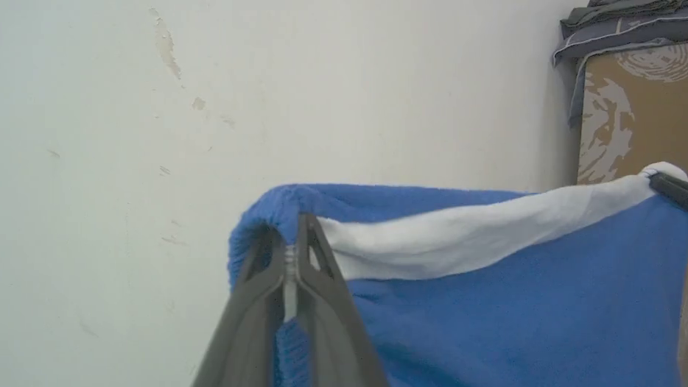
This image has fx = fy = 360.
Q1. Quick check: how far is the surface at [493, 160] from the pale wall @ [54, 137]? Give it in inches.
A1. The direct distance between the surface at [493, 160] and the pale wall @ [54, 137] works out to 31.5 in.

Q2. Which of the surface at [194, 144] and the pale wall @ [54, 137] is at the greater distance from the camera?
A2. Measured from the camera, the farther of the surface at [194, 144] and the pale wall @ [54, 137] is the surface at [194, 144].

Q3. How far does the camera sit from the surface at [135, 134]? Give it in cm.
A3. The camera is separated from the surface at [135, 134] by 43.4 cm.

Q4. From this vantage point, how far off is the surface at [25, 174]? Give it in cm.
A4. The estimated depth of the surface at [25, 174] from the camera is 37.2 cm.

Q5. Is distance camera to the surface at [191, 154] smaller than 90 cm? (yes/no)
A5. Yes.

